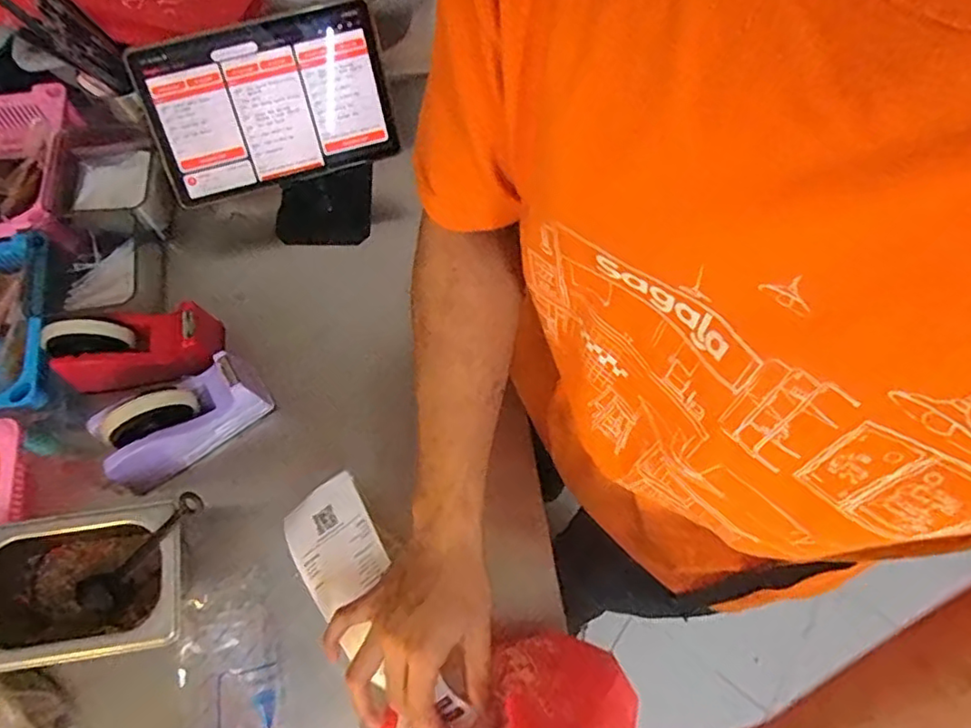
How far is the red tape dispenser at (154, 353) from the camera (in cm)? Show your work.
Edges: (49, 365), (224, 332)
Real size ≈ 18.3 cm
Size in the image = √((224 - 49)² + (365 - 332)²) = 178 px
Focal length ≈ 620 px
Distance from the camera = focal length · real size / size in the image = 620 · 18.3 / 178 = 63.7 cm
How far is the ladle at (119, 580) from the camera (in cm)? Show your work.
Edges: (81, 608), (204, 502)
Real size ≈ 14.1 cm
Size in the image = √((204 - 81)² + (608 - 502)²) = 162 px
Distance from the camera = focal length · real size / size in the image = 620 · 14.1 / 162 = 54.0 cm
